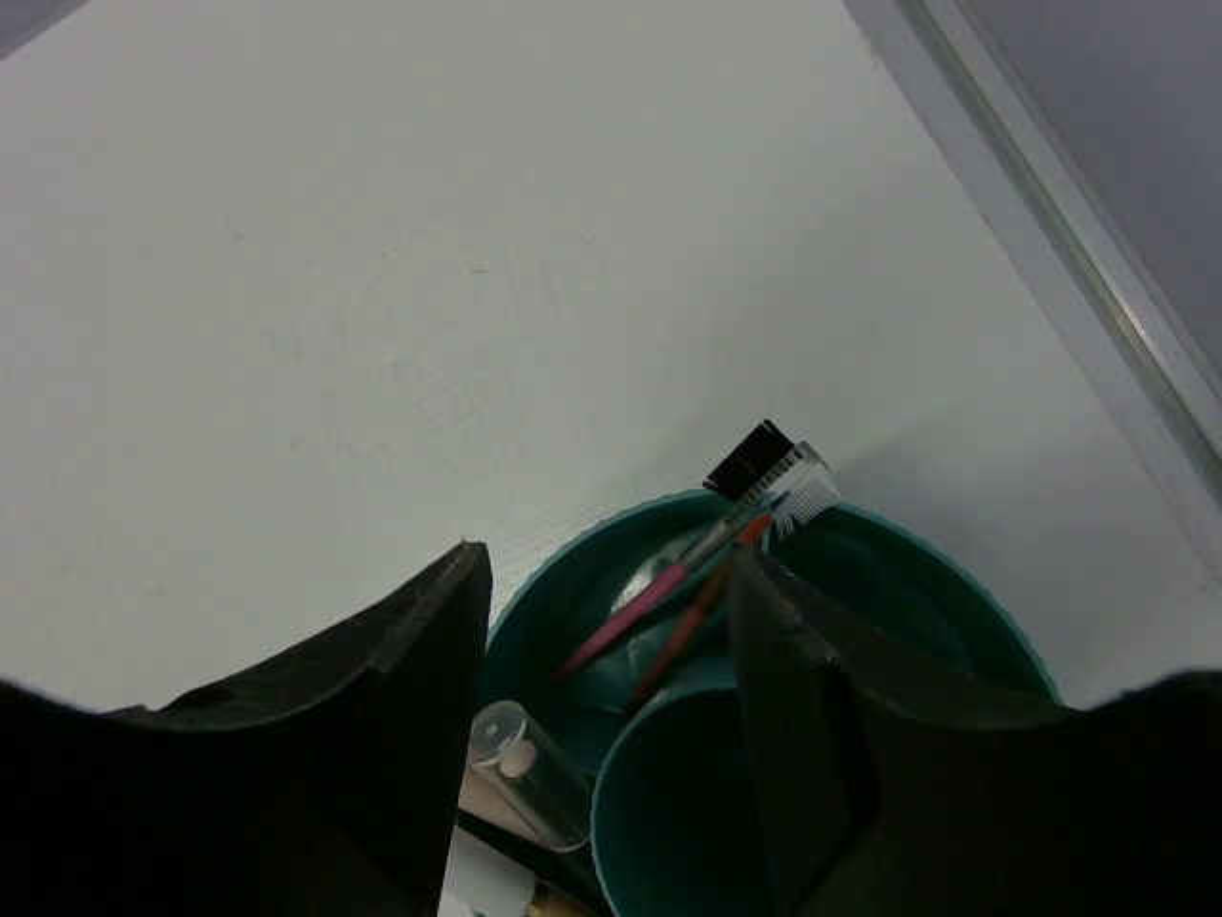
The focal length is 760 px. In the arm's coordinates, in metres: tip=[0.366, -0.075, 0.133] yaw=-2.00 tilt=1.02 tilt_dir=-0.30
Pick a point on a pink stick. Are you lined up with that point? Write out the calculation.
Pink stick: at (629, 616)
Going straight down, the gripper lands at: (655, 563)
Offset right in the image ≈ -0.006 m
Offset up in the image ≈ -0.014 m
Image right, in the arm's axes = (cos(yaw), sin(yaw)) = (cos(-2.00), sin(-2.00)) = (-0.416, -0.909)
Image up, in the arm's axes = (-sin(yaw), cos(yaw)) = (0.909, -0.416)
Move = offset right × image right + offset up × image up = -0.006 × (-0.416, -0.909) + (-0.014) × (0.909, -0.416) = (-0.010, 0.011) m
New position = tip + move = (0.366, -0.075) + (-0.010, 0.011) = (0.356, -0.064) m
Length of the move = √((-0.010)² + 0.011²) = 0.015 m
Lined up (within 0.02 m)? 0.015 < 0.02, so yes
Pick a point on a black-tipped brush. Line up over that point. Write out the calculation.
Black-tipped brush: at (749, 459)
Going straight down, the gripper lands at: (655, 563)
Offset right in the image ≈ 0.028 m
Offset up in the image ≈ 0.023 m
Image right, in the arm's axes = (cos(yaw), sin(yaw)) = (cos(-2.00), sin(-2.00)) = (-0.416, -0.909)
Image up, in the arm's axes = (-sin(yaw), cos(yaw)) = (0.909, -0.416)
Move = offset right × image right + offset up × image up = 0.028 × (-0.416, -0.909) + 0.023 × (0.909, -0.416) = (0.009, -0.035) m
New position = tip + move = (0.366, -0.075) + (0.009, -0.035) = (0.375, -0.110) m
Length of the move = √(0.009² + (-0.035)²) = 0.036 m
Lined up already (within 0.02 m)? 0.036 ≥ 0.02, so no
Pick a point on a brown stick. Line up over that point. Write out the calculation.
Brown stick: at (697, 623)
Going straight down, the gripper lands at: (655, 563)
Offset right in the image ≈ 0.014 m
Offset up in the image ≈ -0.016 m
Image right, in the arm's axes = (cos(yaw), sin(yaw)) = (cos(-2.00), sin(-2.00)) = (-0.416, -0.909)
Image up, in the arm's axes = (-sin(yaw), cos(yaw)) = (0.909, -0.416)
Move = offset right × image right + offset up × image up = 0.014 × (-0.416, -0.909) + (-0.016) × (0.909, -0.416) = (-0.020, -0.006) m
New position = tip + move = (0.366, -0.075) + (-0.020, -0.006) = (0.346, -0.081) m
Length of the move = √((-0.020)² + (-0.006)²) = 0.021 m
Lined up already (within 0.02 m)? 0.021 ≥ 0.02, so no
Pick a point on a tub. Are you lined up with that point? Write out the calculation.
Tub: at (957, 593)
Going straight down, the gripper lands at: (655, 563)
Offset right in the image ≈ 0.076 m
Offset up in the image ≈ -0.008 m
Image right, in the arm's axes = (cos(yaw), sin(yaw)) = (cos(-2.00), sin(-2.00)) = (-0.416, -0.909)
Image up, in the arm's axes = (-sin(yaw), cos(yaw)) = (0.909, -0.416)
Move = offset right × image right + offset up × image up = 0.076 × (-0.416, -0.909) + (-0.008) × (0.909, -0.416) = (-0.039, -0.066) m
New position = tip + move = (0.366, -0.075) + (-0.039, -0.066) = (0.327, -0.141) m
Length of the move = √((-0.039)² + (-0.066)²) = 0.077 m
Lined up (within 0.02 m)? 0.077 ≥ 0.02, so no
